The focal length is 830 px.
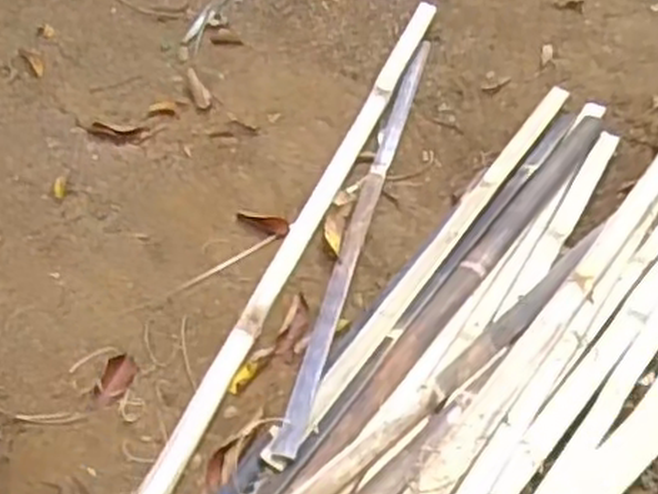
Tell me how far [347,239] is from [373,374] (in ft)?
0.73

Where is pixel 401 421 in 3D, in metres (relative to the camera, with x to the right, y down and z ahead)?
(0.089, 0.214, 1.026)

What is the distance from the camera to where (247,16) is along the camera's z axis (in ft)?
5.10

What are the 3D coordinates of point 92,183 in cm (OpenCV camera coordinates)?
(-35.9, -9.6, 124.8)

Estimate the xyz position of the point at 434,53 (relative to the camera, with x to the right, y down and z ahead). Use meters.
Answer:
(0.191, -0.350, 1.525)

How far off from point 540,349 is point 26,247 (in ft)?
2.35

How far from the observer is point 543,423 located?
1.04m

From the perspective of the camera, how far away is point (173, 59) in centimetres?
146.3

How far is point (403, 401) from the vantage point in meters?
1.04

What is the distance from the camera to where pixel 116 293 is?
1.11 m

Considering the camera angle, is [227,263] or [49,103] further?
[49,103]

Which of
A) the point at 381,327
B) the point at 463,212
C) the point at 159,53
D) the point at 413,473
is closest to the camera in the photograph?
the point at 413,473

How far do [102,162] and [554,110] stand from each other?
0.76 m

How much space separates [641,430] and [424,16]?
865 millimetres

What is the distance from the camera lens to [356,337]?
3.603 ft

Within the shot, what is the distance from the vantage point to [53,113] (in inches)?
53.15

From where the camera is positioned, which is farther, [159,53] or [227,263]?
[159,53]

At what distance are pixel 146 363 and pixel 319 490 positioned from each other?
275 mm

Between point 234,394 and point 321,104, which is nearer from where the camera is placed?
point 234,394

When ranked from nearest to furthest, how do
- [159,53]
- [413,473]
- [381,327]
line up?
[413,473]
[381,327]
[159,53]

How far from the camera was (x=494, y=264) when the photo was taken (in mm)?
1208

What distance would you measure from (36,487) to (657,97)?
3.991 feet

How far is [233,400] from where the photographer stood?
1.03 metres
